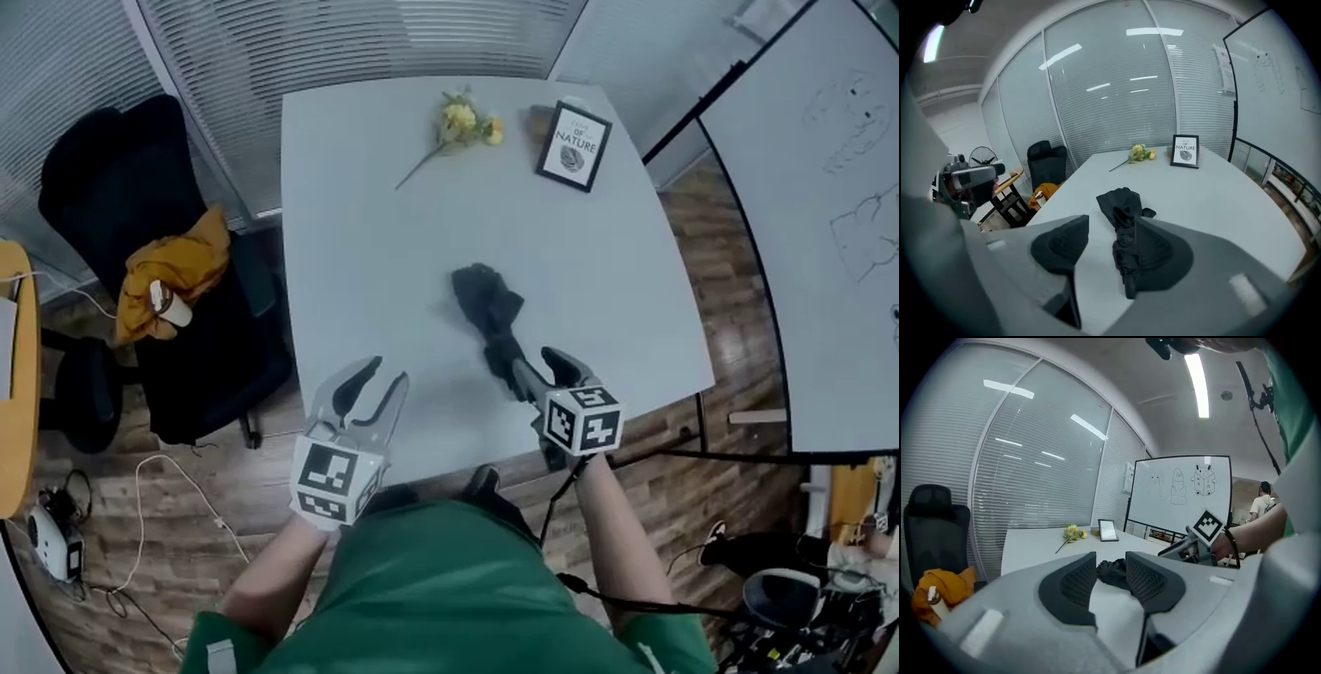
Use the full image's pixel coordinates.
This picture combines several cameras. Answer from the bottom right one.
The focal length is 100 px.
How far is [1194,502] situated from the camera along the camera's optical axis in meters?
0.88

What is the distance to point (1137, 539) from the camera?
0.90m

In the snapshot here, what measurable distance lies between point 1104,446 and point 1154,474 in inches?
28.57

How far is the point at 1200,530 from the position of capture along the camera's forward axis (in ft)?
0.57

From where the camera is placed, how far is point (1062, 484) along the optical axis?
82.8 cm

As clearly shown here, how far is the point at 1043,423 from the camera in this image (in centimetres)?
58.8

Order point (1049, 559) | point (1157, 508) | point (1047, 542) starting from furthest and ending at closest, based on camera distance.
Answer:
point (1157, 508) > point (1047, 542) > point (1049, 559)

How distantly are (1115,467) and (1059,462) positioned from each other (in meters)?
0.77

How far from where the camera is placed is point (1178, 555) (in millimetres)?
208

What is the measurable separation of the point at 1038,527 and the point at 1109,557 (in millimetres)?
638

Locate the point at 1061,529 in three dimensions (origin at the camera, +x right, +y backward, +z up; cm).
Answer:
(-43.5, -79.9, -21.5)

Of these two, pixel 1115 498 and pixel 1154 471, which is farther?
pixel 1115 498

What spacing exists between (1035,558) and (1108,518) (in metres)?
1.04

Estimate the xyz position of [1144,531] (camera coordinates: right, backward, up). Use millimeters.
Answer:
(939, -2633, -759)

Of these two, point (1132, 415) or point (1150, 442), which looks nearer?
point (1132, 415)

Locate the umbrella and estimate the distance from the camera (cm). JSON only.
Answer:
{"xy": [1111, 572], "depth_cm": 29.9}

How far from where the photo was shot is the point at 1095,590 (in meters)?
0.28

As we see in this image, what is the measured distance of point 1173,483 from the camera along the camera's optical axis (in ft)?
3.43
